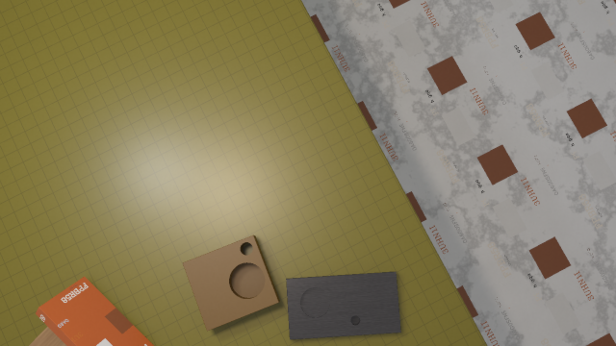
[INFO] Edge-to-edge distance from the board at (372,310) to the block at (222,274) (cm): 1cm
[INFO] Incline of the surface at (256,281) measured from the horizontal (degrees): 0°
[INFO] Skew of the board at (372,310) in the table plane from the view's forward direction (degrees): 87°
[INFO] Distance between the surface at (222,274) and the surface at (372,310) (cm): 20cm
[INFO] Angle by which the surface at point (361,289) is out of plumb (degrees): 90°
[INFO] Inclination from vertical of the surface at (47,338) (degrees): 90°
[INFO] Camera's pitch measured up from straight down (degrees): 8°
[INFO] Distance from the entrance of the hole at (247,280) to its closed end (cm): 2cm
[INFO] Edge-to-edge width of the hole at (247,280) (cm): 5cm
